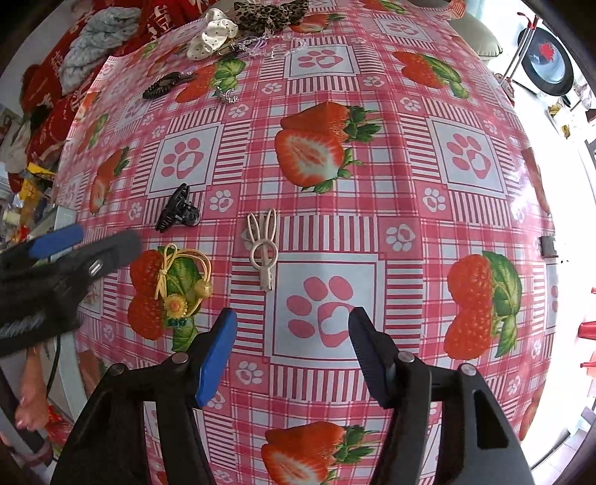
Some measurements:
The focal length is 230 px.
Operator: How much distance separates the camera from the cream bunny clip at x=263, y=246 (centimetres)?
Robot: 14.9 cm
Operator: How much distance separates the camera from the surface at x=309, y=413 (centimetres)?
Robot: 12.8 cm
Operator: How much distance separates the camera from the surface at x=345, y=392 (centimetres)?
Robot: 12.7 cm
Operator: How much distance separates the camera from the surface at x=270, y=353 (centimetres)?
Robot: 14.0 cm
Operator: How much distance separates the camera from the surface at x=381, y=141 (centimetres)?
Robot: 15.0 cm
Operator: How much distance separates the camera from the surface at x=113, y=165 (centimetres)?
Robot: 20.1 cm
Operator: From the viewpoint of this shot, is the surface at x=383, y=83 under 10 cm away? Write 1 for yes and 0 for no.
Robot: 0
